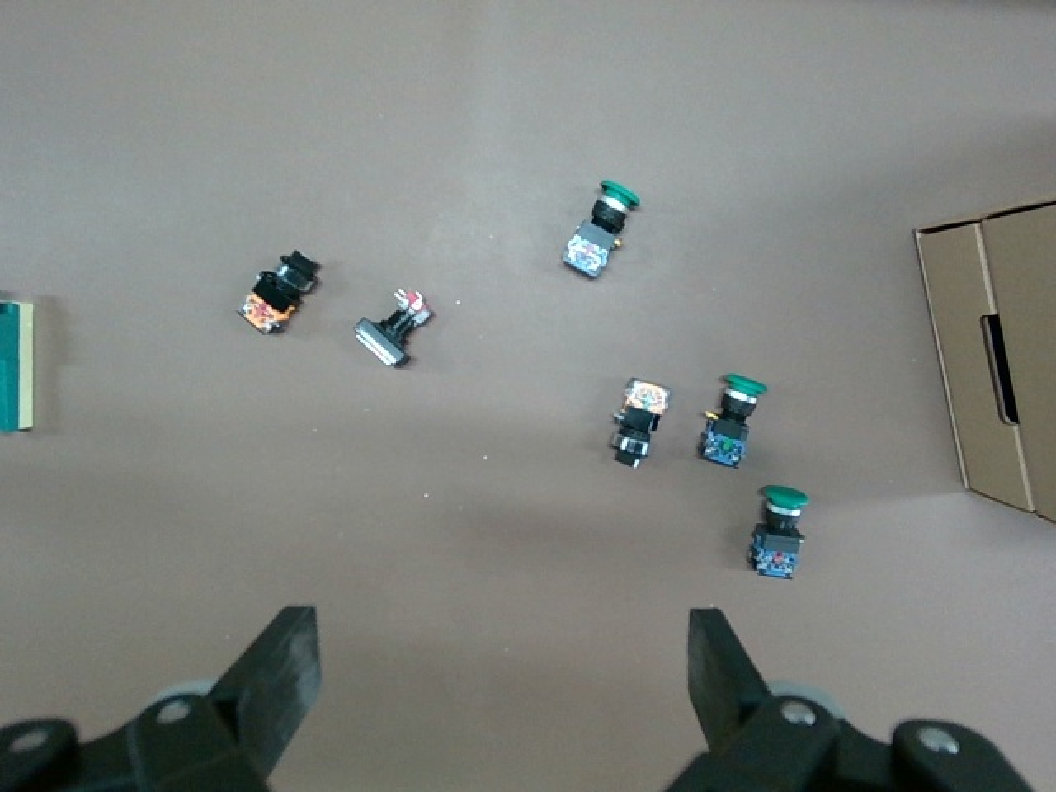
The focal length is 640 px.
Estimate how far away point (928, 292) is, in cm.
56.3
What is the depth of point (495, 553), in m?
0.611
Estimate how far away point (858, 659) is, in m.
0.607
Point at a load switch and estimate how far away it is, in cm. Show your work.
Pixel: (406, 325)
Edges: (372, 352), (425, 299)
Apparent size = sqrt((425 - 372)^2 + (352 - 299)^2) = 75 px
Physical size: about 6.6 cm
Distance from the camera = focal length * physical size / apparent size = 640 * 6.6 / 75 = 56.3 cm
